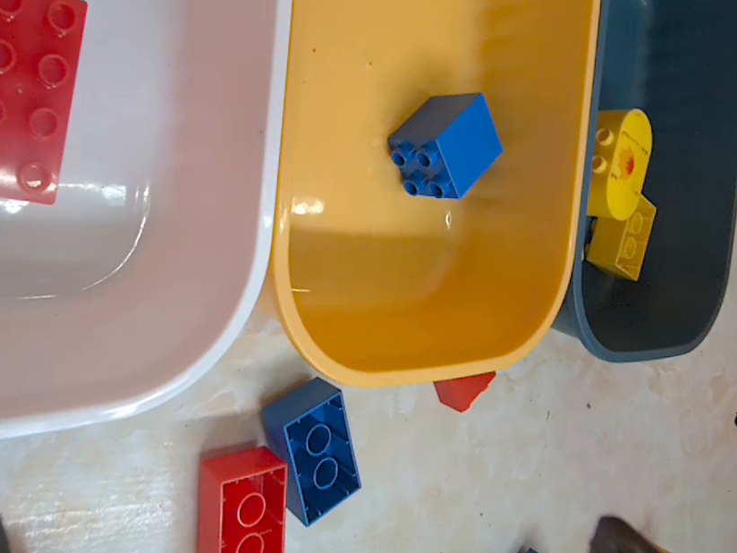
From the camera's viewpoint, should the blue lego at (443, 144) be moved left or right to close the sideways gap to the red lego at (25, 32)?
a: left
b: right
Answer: a
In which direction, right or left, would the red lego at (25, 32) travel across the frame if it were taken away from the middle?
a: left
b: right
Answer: a
